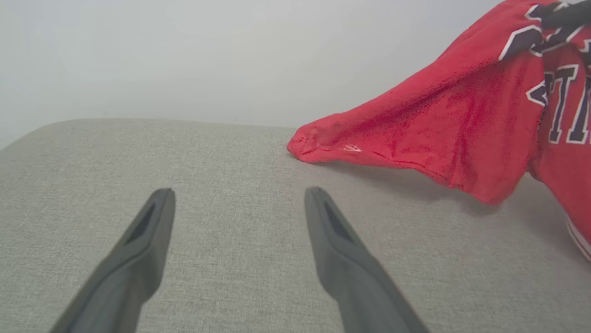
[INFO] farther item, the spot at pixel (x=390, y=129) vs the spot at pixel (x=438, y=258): the spot at pixel (x=390, y=129)
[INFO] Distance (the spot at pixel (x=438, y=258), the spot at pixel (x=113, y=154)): 34.6cm
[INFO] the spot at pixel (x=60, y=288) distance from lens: 20.6cm
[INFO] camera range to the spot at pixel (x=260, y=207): 30.0cm
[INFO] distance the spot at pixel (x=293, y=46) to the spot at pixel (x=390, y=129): 31.9cm
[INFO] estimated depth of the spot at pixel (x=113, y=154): 36.0cm
